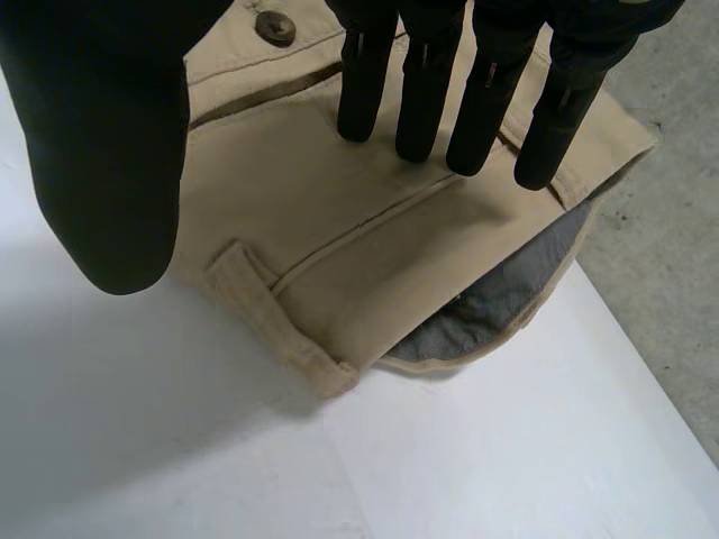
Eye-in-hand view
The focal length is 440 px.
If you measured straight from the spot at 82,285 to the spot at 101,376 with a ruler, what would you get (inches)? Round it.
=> 1 in
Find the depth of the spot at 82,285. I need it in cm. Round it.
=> 13 cm
